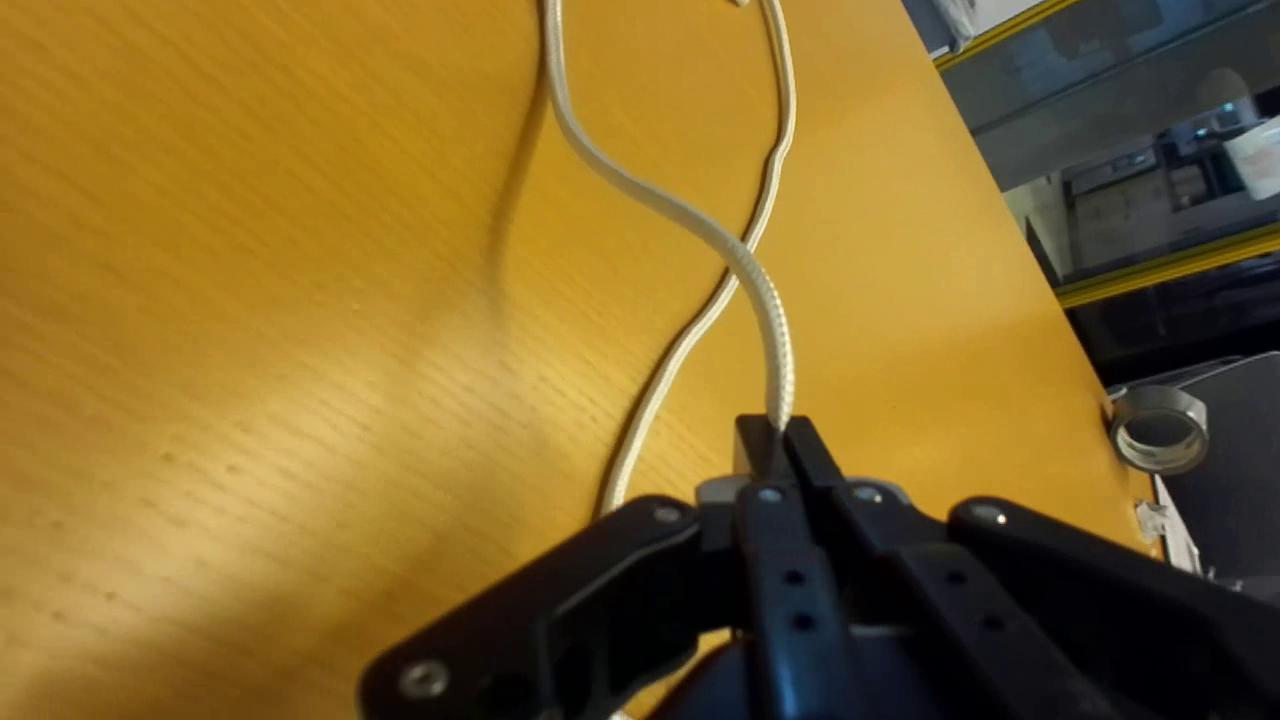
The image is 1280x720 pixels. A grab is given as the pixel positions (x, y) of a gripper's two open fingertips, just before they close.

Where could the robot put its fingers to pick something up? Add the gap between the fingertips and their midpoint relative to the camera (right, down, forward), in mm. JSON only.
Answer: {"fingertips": [[586, 172], [671, 240]], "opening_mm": 36, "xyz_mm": [-4, -45, 214]}

